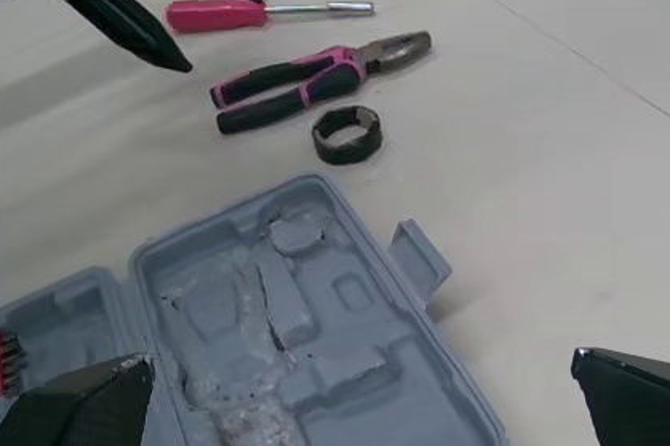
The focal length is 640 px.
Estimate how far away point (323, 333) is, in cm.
29.4
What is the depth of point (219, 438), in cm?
27.1
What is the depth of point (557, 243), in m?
0.307
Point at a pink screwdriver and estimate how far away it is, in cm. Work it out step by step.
Position in the image: (216, 13)
Endpoints: (166, 17), (373, 9)
Apparent size = √((373 − 166)² + (17 − 9)²) = 207 px
Actual size ≈ 16.8 cm
Depth = focal length × actual size / apparent size = 640 × 16.8 / 207 = 51.9 cm
